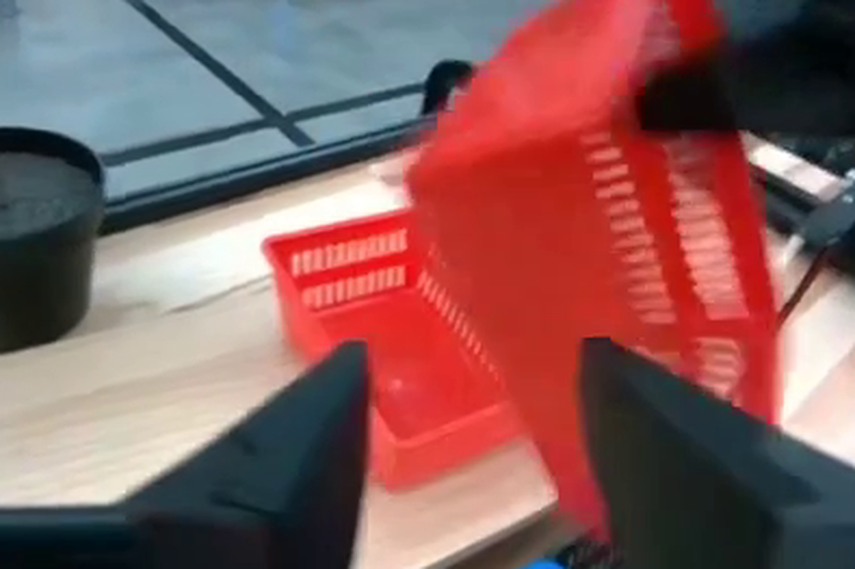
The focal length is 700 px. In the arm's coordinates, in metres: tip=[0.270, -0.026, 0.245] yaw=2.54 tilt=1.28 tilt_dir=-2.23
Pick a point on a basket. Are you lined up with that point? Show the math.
Basket: pixel (609, 254)
Where the gripper would land if lowered straight down: below the image
Offset right in the image: about 0.029 m
Offset up in the image: about 0.034 m
Image right, in the arm's axes = (cos(yaw), sin(yaw)) = (cos(2.54), sin(2.54)) = (-0.824, 0.566)
Image up, in the arm's axes = (-sin(yaw), cos(yaw)) = (-0.566, -0.824)
Move = offset right * image right + offset up * image up = 0.029 * (-0.824, 0.566) + 0.034 * (-0.566, -0.824) = (-0.043, -0.012) m
New position = tip + move = (0.270, -0.026) + (-0.043, -0.012) = (0.227, -0.038) m
Distance to move = sqrt((-0.043)^2 + (-0.012)^2) = 0.045 m
Lined up (within 0.02 m)? 0.045 >= 0.02, so no
